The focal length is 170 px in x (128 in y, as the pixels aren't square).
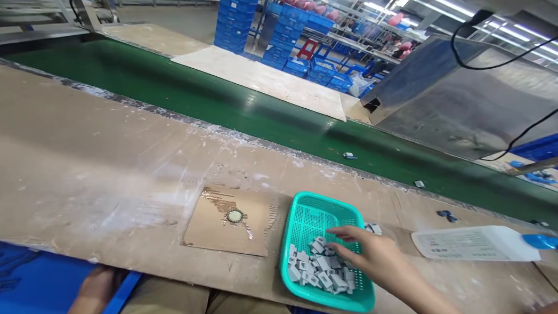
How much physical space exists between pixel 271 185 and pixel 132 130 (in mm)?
371

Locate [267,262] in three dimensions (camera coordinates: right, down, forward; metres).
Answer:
(-0.021, 0.244, 0.278)

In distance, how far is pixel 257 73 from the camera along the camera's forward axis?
86.5 centimetres

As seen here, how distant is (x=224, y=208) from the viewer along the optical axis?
304 mm

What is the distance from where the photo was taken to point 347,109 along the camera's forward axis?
0.970 metres

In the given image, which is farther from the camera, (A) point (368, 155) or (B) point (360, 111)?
(B) point (360, 111)

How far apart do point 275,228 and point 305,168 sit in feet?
0.770

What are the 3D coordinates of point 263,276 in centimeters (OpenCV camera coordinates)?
(-2.5, 25.9, 25.7)

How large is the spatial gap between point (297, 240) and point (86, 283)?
0.402 metres

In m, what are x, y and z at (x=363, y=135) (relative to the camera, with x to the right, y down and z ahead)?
(0.344, -0.112, 0.801)

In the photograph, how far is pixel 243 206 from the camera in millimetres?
324

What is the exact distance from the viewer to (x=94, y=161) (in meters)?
0.267

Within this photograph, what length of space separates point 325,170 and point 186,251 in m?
0.424

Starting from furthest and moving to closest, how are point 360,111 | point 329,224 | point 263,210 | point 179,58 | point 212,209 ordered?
point 360,111, point 179,58, point 329,224, point 263,210, point 212,209

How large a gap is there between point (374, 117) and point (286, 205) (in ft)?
2.742

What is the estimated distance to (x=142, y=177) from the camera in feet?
0.945

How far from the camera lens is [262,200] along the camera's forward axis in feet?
1.156

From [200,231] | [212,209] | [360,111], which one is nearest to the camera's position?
[200,231]

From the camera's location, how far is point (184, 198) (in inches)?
11.53

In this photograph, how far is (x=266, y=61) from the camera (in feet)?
9.100

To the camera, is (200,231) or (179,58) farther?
(179,58)

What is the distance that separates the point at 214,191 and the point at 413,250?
50.2 centimetres

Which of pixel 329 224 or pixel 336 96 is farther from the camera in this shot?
pixel 336 96
